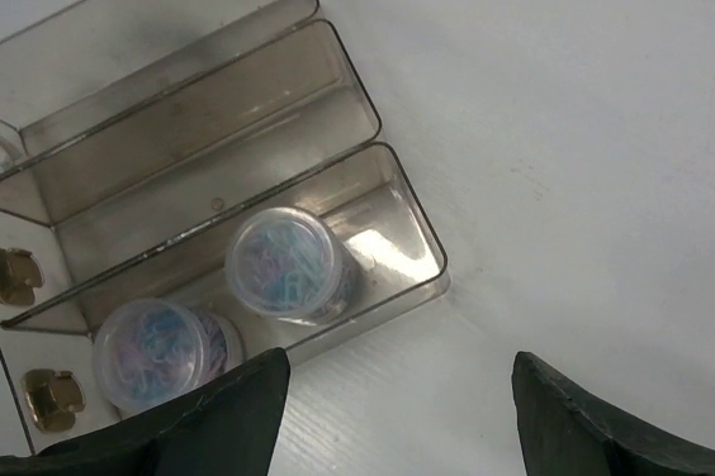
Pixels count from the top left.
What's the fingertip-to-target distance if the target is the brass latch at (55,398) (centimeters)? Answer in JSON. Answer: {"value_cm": 23.0}
